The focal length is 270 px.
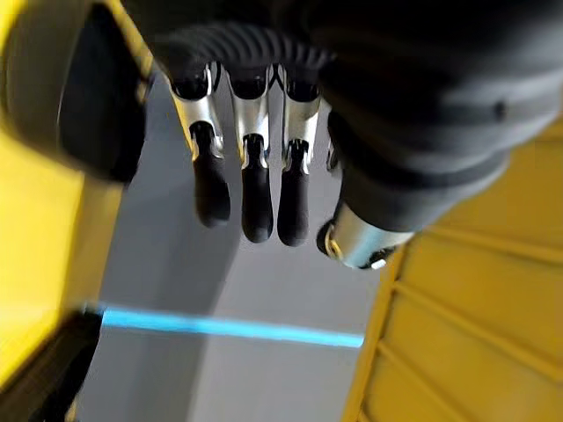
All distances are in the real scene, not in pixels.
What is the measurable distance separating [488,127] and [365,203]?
36 mm

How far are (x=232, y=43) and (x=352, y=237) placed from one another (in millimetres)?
76

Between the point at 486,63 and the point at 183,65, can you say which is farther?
the point at 183,65

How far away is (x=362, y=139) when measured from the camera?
67 mm

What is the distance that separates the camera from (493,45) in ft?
0.139

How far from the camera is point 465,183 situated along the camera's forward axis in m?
0.067

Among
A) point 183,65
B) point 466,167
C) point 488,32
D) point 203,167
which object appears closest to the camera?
point 488,32

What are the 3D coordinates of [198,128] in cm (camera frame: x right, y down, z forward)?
(-4.3, -4.2, 12.5)

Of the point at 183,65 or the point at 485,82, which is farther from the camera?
the point at 183,65

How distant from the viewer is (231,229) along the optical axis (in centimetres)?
76.7

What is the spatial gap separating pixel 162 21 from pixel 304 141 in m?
0.082

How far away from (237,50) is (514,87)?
0.073 metres

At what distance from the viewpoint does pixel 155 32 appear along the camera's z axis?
0.264 feet

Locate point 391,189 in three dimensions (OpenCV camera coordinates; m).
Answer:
(0.027, -0.008, 0.071)

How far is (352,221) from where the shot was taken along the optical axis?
96 mm

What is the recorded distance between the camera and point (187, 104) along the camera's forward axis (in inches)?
4.56

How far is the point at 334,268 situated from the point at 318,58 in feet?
2.637

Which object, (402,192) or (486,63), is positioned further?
(402,192)

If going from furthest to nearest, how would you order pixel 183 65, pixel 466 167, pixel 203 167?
pixel 203 167
pixel 183 65
pixel 466 167

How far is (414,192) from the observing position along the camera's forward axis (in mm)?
69

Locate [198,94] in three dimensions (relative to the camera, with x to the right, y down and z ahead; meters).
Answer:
(-0.042, -0.057, 0.123)

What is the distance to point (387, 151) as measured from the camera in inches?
2.52
